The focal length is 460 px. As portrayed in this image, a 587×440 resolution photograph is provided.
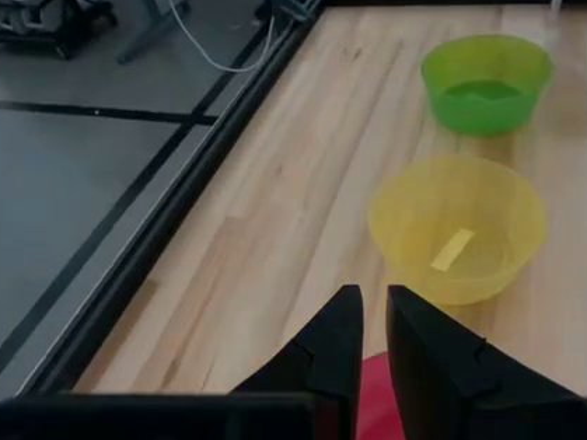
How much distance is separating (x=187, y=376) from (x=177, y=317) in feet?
0.17

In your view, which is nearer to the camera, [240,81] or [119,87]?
[240,81]

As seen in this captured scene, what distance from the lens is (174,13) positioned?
3.47 meters

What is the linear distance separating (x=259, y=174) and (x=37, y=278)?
176.7cm

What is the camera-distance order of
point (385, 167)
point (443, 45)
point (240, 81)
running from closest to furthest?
point (385, 167) < point (443, 45) < point (240, 81)

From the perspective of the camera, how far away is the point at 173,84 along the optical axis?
2.79m

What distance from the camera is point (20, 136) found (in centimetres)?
270.4

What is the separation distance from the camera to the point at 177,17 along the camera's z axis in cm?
337.0

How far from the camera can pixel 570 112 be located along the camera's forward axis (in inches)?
16.01

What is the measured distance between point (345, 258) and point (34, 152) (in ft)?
8.72

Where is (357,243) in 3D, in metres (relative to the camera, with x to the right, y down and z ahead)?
(0.052, 0.019, 0.360)

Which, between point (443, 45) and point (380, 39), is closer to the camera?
point (443, 45)

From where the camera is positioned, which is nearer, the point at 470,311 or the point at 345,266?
the point at 470,311

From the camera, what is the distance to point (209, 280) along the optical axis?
0.37 meters

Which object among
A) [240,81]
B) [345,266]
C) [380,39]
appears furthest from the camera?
[240,81]

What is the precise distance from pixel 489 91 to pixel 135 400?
1.623 ft

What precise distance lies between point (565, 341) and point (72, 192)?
7.654 feet

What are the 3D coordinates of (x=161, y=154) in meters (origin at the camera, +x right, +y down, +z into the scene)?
(-0.637, -0.318, 2.313)

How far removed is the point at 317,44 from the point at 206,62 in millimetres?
2451

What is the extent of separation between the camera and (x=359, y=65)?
556mm

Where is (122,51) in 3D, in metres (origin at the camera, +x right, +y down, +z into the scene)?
(-1.156, -1.154, 3.259)

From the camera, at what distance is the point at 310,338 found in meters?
0.07

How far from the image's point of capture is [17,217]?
2202mm
